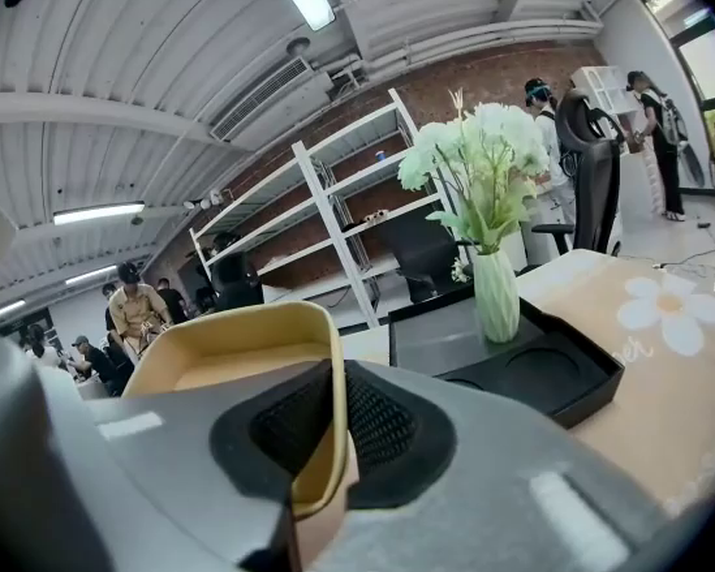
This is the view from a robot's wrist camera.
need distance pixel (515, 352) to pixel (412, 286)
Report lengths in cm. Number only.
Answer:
115.4
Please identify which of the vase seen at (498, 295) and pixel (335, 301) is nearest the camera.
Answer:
vase seen at (498, 295)
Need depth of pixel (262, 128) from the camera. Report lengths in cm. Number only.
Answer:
167.4
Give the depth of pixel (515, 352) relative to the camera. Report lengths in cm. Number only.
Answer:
19.7
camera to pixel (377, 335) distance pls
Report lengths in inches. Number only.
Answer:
16.4
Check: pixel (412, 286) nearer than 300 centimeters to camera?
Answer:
yes
